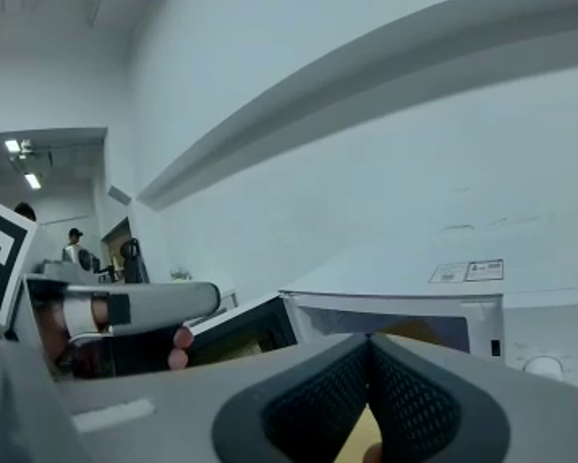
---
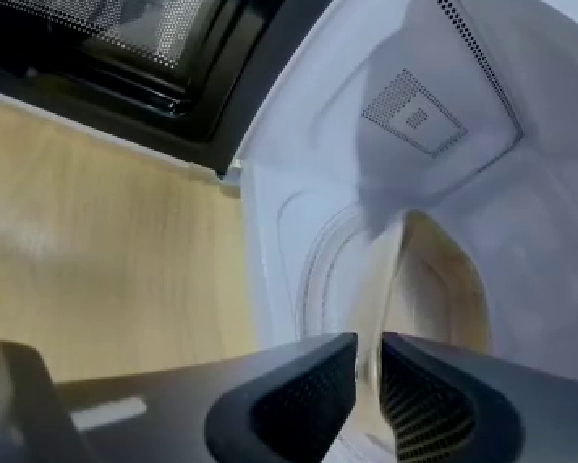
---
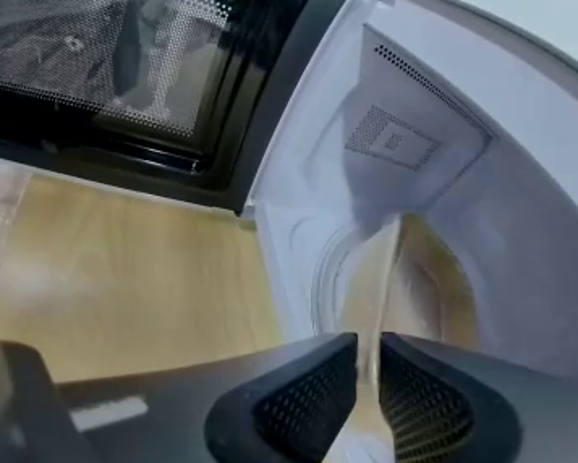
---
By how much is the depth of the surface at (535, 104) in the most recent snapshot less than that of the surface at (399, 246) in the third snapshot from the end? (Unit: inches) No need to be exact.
17
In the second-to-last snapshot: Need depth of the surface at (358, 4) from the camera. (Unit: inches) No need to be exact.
4
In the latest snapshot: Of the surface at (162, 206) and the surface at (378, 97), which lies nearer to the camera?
surface at (378, 97)
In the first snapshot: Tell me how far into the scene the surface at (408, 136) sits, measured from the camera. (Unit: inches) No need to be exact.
22
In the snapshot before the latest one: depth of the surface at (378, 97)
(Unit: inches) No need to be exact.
7
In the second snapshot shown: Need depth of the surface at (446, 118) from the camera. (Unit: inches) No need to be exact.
8
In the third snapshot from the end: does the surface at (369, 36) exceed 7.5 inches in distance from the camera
Yes.
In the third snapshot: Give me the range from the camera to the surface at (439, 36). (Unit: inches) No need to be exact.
3
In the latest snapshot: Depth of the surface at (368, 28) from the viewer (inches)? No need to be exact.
5
